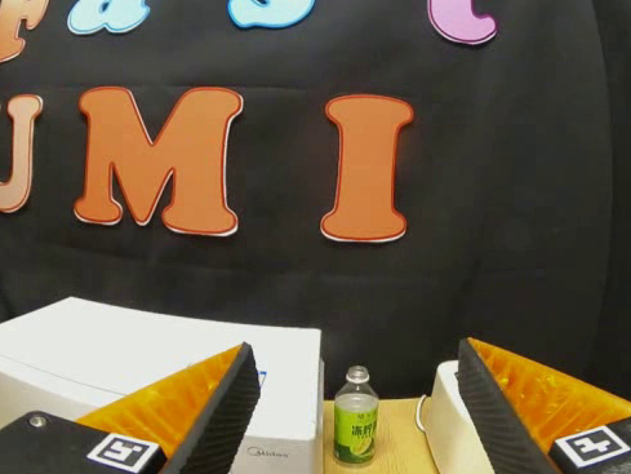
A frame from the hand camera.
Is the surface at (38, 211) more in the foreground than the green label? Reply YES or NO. NO.
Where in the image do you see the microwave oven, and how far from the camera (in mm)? (130, 362), 419mm
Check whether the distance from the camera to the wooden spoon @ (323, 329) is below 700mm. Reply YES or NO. The camera can't see the wooden spoon from here.
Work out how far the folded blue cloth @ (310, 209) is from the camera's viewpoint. I don't see any folded blue cloth in this image.
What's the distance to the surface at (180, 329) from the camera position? 539mm.
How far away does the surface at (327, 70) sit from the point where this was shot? 713mm.
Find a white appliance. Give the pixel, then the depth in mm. (445, 439), 481mm
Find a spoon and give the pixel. I don't see a spoon.
